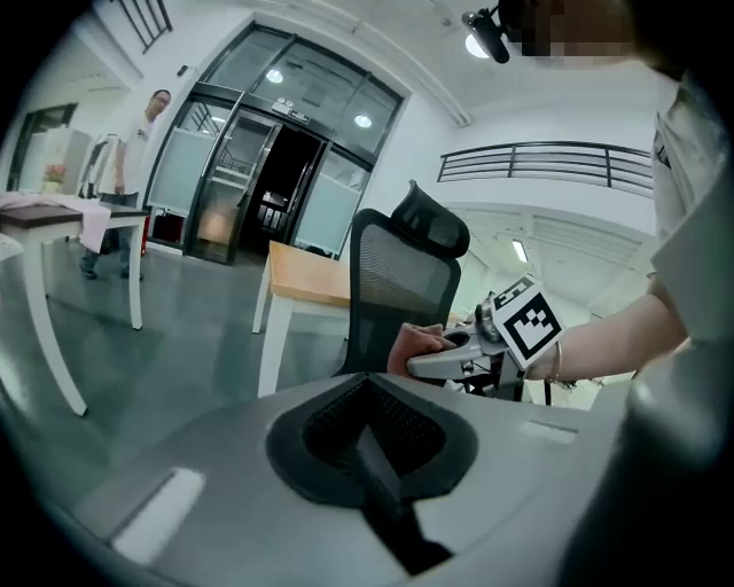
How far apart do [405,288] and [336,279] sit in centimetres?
28.0

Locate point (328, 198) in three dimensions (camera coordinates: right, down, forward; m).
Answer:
(-0.653, -1.602, 2.751)

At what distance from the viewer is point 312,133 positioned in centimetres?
213.4

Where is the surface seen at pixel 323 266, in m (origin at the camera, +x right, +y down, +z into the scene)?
(-0.205, -0.121, 0.817)

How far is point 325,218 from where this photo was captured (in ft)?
9.319

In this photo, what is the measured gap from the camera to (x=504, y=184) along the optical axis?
1959 mm

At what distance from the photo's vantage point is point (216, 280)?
67.73 inches

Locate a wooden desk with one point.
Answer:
(310,281)

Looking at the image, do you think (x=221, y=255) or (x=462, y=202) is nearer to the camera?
(x=221, y=255)

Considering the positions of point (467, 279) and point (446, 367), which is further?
point (467, 279)

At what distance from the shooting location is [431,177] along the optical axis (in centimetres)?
311.5

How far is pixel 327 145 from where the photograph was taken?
230.9cm

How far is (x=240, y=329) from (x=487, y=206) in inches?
141.61

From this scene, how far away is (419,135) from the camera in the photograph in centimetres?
266.3

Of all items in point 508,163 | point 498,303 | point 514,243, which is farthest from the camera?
point 514,243

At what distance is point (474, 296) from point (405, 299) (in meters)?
6.002

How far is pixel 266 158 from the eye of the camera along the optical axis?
6.542ft

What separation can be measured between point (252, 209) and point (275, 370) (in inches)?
112.77

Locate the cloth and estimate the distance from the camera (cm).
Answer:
(419, 344), 21.6 cm
